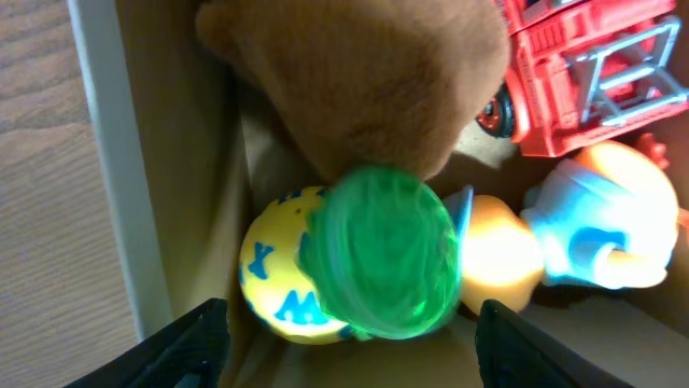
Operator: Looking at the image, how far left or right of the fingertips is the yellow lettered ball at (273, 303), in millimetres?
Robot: left 26 millimetres
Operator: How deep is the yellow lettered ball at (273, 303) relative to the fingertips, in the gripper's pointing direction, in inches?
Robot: roughly 1 inch
